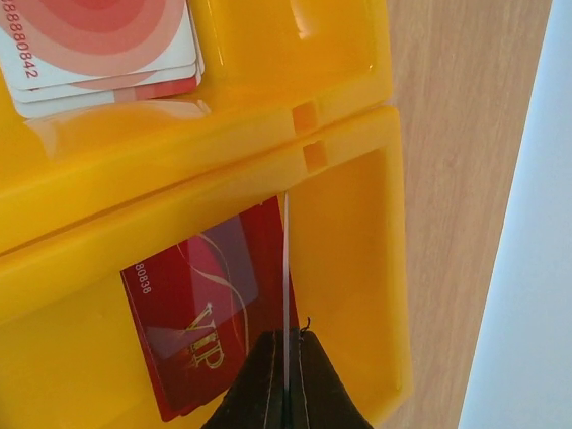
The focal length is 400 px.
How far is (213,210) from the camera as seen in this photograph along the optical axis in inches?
3.27

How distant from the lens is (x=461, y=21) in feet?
0.84

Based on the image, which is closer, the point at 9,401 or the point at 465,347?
the point at 9,401

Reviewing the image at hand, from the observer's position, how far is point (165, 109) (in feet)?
0.33

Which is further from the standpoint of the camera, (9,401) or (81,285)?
(9,401)

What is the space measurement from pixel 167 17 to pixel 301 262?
0.10 metres

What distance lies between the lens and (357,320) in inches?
6.12

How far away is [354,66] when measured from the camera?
0.349 ft

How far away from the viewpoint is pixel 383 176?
0.12 m

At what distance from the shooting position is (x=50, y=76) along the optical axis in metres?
0.10

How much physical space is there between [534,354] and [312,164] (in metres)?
0.40

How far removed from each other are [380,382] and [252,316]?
0.06 meters

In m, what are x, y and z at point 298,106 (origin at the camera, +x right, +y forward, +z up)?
(0.003, 0.092, 0.025)

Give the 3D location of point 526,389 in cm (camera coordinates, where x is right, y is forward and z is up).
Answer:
(23.9, 39.4, -17.3)

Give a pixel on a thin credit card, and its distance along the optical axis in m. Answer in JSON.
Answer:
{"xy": [206, 309], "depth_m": 0.139}

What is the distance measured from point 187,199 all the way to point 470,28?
26.4 centimetres

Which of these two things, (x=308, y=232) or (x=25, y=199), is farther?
(x=308, y=232)

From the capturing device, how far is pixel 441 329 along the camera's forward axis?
344 mm
